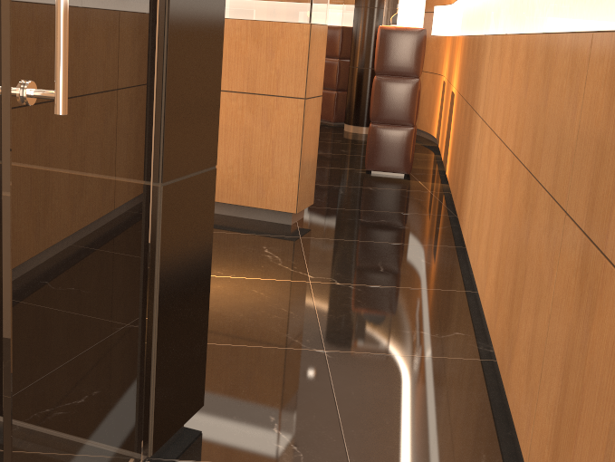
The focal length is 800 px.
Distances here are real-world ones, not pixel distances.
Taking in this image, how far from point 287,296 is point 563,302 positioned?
2.20 m

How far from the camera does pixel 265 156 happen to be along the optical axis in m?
5.80

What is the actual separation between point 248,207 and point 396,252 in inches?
48.2

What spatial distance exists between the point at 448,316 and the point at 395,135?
4.20 metres

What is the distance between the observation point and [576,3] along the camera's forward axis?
255cm

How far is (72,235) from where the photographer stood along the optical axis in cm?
177

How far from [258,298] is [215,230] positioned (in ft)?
4.64

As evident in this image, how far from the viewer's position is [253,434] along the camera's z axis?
9.35 ft

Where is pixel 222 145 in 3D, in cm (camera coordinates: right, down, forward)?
(-63, -63, 589)

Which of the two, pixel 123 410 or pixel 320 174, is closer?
pixel 123 410

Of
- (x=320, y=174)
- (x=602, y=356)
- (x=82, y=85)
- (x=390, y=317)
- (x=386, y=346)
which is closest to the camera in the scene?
(x=82, y=85)

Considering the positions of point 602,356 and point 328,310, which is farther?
point 328,310

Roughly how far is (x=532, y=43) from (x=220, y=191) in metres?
3.10

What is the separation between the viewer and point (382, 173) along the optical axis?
27.5 feet

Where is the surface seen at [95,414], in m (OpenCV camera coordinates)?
(-0.55, 0.47, 2.06)

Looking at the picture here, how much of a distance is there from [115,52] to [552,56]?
1.62 m

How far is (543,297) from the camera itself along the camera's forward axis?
8.46ft

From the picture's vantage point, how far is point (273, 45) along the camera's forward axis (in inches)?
221

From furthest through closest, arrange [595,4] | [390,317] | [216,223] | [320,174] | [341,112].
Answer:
[341,112], [320,174], [216,223], [390,317], [595,4]

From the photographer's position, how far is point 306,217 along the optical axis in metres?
6.18

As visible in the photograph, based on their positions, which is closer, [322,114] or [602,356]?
[602,356]

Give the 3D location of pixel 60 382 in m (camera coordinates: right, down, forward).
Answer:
(-0.56, 0.34, 1.80)

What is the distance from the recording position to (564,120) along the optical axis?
253 cm
